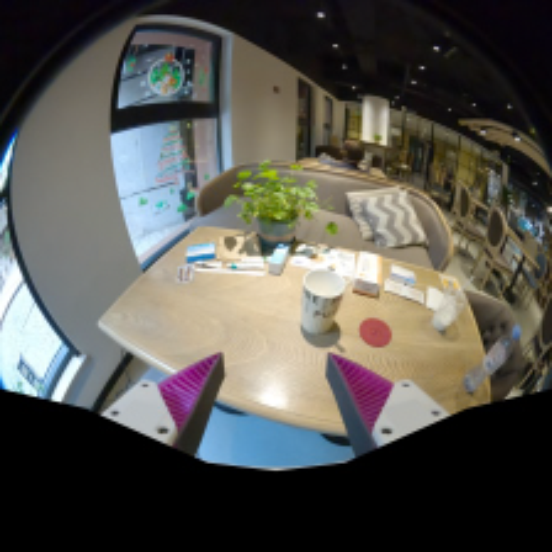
Could you estimate how far the point at x=380, y=126 is from the camera? In mm, please. Tell me briefly.
About 3617 millimetres from the camera.
What's the range from the camera to the point at x=190, y=158? In mm, please. Answer in a sentence.
It's roughly 1461 millimetres from the lens.
distance from camera to the point at x=124, y=370? In mm, please. Tell me briefly.
Around 974 millimetres.
What's the z-distance of the point at x=255, y=447 from the camera? In mm, please. Answer in a sentence.
The depth is 692 millimetres.
